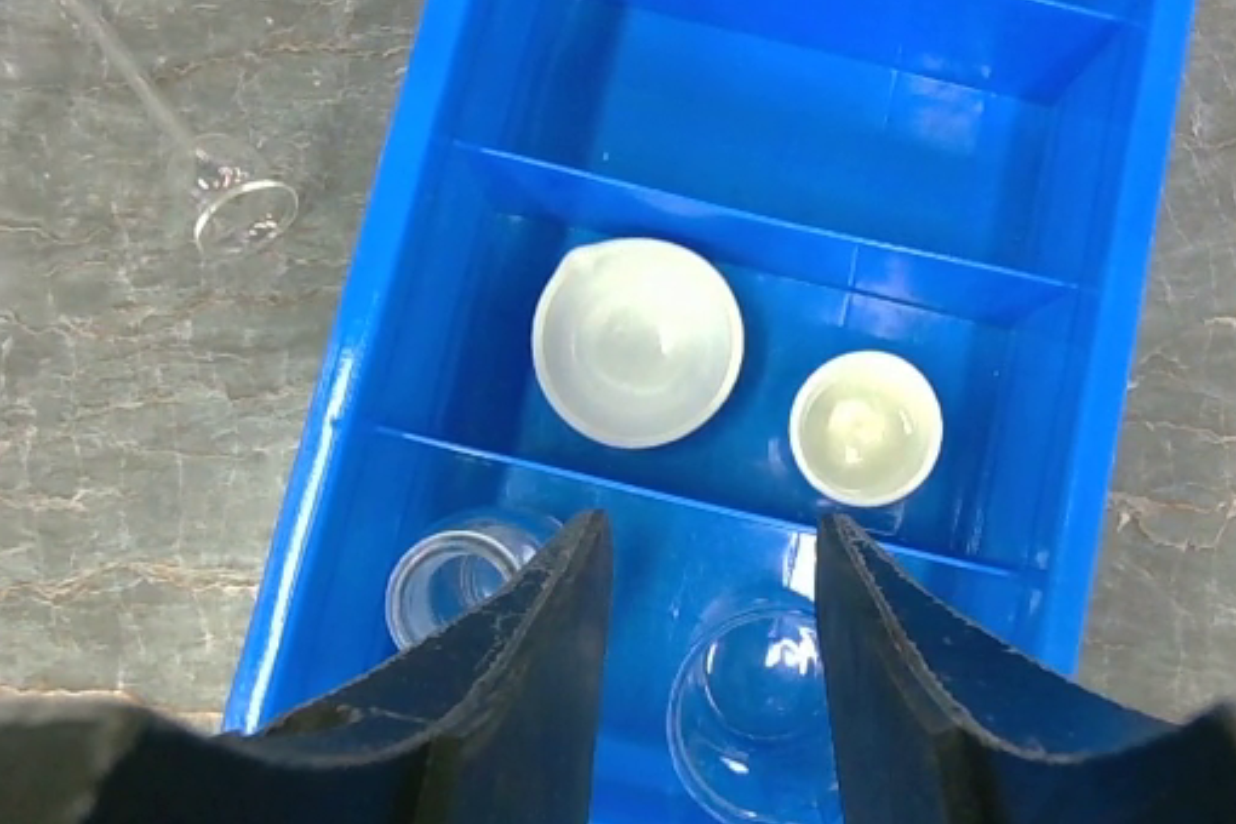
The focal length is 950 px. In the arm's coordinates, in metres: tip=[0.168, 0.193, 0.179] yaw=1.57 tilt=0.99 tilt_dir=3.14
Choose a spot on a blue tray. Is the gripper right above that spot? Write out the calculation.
Blue tray: pixel (861, 61)
Where the gripper would land: (715, 532)
Offset right in the image ≈ 0.052 m
Offset up in the image ≈ 0.163 m
Image right, in the arm's axes = (cos(yaw), sin(yaw)) = (cos(1.57), sin(1.57)) = (0.001, 1.000)
Image up, in the arm's axes = (-sin(yaw), cos(yaw)) = (-1.000, 0.001)
Move = offset right × image right + offset up × image up = 0.052 × (0.001, 1.000) + 0.163 × (-1.000, 0.001) = (-0.163, 0.052) m
Goal = tip + move = (0.168, 0.193) + (-0.163, 0.052) = (0.005, 0.245) m
Distance to move = √((-0.163)² + 0.052²) = 0.171 m
Lined up (within 0.02 m)? 0.171 ≥ 0.02, so no
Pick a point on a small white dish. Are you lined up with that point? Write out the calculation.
Small white dish: pixel (641, 330)
Where the gripper would land: (715, 532)
Offset right in the image ≈ -0.023 m
Offset up in the image ≈ 0.062 m
Image right, in the arm's axes = (cos(yaw), sin(yaw)) = (cos(1.57), sin(1.57)) = (0.001, 1.000)
Image up, in the arm's axes = (-sin(yaw), cos(yaw)) = (-1.000, 0.001)
Move = offset right × image right + offset up × image up = -0.023 × (0.001, 1.000) + 0.062 × (-1.000, 0.001) = (-0.062, -0.023) m
Goal = tip + move = (0.168, 0.193) + (-0.062, -0.023) = (0.106, 0.170) m
Distance to move = √((-0.062)² + (-0.023)²) = 0.066 m
Lined up (within 0.02 m)? 0.066 ≥ 0.02, so no
